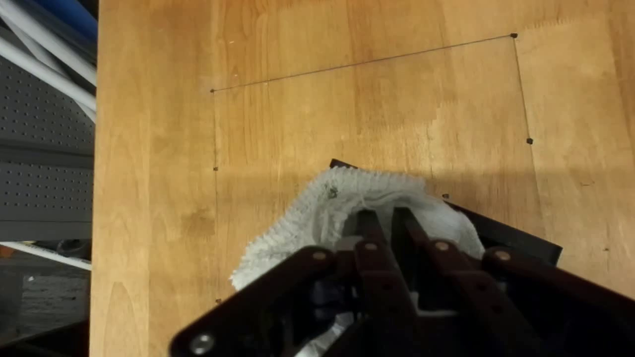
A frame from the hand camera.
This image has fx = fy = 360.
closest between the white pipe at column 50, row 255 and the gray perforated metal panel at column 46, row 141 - The gray perforated metal panel.
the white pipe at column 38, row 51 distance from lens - 76 cm.
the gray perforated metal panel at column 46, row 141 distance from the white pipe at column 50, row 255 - 74 cm.
